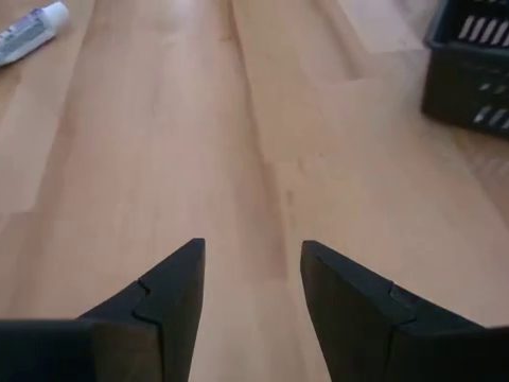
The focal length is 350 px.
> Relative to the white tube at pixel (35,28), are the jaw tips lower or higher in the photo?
lower
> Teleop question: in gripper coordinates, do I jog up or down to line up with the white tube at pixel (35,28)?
up
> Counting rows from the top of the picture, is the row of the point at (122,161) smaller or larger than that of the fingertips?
smaller
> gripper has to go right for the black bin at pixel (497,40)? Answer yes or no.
yes
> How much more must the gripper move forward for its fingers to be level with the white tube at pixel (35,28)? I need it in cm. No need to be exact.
about 23 centimetres
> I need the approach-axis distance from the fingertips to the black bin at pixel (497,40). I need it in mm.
about 163 millimetres
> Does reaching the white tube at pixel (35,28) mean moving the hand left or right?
left
